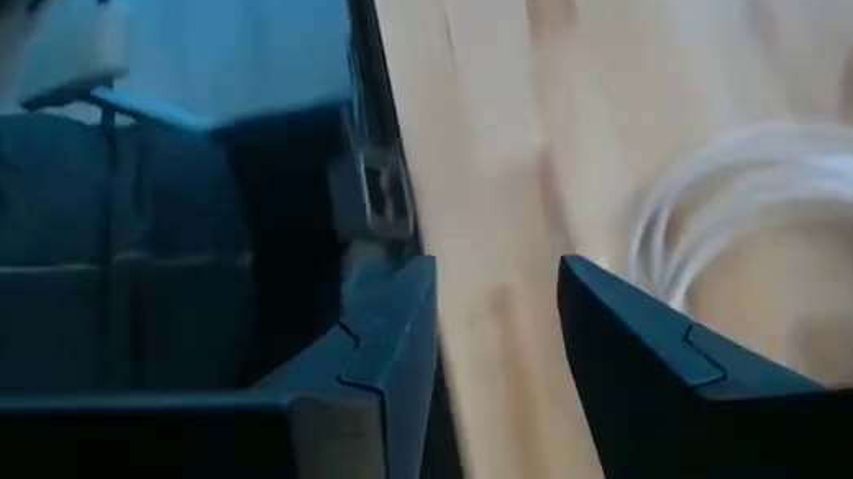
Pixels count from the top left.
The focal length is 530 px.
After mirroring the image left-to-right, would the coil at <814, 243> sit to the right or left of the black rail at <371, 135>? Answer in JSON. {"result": "left"}
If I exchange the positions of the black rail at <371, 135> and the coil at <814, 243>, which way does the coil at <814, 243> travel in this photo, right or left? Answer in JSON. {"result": "left"}
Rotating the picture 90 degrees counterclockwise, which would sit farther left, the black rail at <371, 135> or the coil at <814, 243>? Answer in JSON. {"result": "the black rail"}
